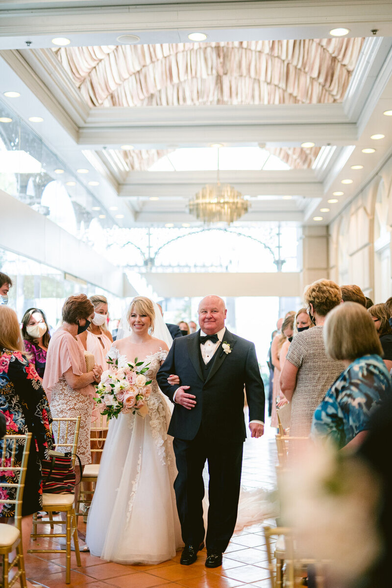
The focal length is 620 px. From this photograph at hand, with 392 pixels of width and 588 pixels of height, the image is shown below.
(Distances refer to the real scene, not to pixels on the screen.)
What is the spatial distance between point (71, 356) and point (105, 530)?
132 cm

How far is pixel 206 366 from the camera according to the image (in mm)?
4520

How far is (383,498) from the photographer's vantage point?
1.83 meters

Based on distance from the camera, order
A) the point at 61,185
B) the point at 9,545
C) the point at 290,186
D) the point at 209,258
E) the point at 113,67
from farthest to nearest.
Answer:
the point at 209,258 → the point at 290,186 → the point at 61,185 → the point at 113,67 → the point at 9,545

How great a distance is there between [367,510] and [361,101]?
782cm

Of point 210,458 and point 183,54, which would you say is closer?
point 210,458

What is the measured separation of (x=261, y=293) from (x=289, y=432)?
1307 cm

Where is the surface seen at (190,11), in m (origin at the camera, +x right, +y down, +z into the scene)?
(-0.05, -2.80, 6.16)

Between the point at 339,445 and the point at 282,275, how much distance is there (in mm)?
14841

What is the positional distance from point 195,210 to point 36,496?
859 cm

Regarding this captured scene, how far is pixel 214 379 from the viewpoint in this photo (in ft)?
14.5

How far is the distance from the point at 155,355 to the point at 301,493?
3469 mm

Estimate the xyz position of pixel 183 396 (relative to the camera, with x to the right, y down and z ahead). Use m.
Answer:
(-0.08, 0.73, 4.41)

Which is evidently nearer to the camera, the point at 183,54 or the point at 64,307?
the point at 64,307

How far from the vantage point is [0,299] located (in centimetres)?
695

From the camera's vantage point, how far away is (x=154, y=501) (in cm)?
449

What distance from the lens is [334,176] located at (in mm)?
11367

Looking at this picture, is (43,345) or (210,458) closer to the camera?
(210,458)

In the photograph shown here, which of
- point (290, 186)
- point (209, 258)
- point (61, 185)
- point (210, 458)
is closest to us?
point (210, 458)

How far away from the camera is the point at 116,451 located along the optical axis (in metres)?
4.69

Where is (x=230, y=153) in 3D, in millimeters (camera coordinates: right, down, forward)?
(698, -2845, 12594)

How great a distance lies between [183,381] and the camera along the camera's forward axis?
4535 millimetres

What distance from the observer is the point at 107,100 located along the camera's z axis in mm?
9695
